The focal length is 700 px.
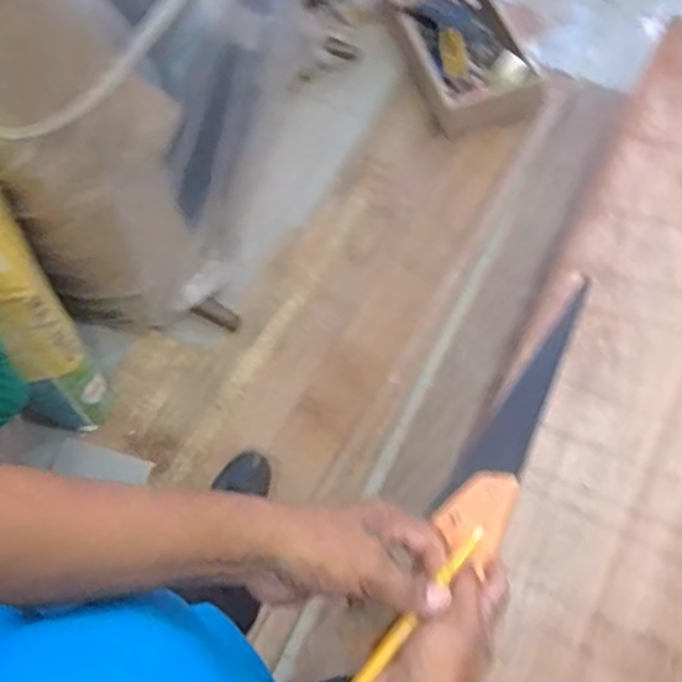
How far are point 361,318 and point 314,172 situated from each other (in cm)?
40.6

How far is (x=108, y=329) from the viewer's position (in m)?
1.59

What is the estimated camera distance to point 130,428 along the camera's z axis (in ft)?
5.18

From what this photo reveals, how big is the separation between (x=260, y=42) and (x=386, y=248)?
0.59 m

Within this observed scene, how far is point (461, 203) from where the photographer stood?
5.593 ft

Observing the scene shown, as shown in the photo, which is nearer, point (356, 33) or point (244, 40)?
point (244, 40)

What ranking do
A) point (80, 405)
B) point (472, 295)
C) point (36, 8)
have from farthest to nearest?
point (472, 295), point (80, 405), point (36, 8)

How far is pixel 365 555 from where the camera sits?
1.457ft

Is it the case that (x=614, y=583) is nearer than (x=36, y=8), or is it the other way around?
(x=36, y=8)

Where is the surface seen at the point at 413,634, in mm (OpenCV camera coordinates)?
(47, 188, 465)

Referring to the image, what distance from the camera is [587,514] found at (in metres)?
1.19

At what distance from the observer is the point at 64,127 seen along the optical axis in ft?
3.20

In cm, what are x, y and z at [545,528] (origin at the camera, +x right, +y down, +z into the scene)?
(34.4, 31.3, 120.1)

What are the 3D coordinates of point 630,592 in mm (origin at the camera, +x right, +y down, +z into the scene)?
(455, 393, 1128)

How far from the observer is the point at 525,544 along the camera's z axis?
1199 millimetres

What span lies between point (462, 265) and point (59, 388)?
35.61 inches

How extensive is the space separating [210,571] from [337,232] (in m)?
1.32

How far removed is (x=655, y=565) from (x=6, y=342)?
3.643ft

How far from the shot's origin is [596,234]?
1336 millimetres

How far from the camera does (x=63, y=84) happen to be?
926 mm

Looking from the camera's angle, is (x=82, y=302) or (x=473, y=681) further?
(x=82, y=302)

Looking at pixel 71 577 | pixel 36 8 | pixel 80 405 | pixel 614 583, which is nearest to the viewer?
pixel 71 577

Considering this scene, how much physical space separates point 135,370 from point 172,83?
2.326ft
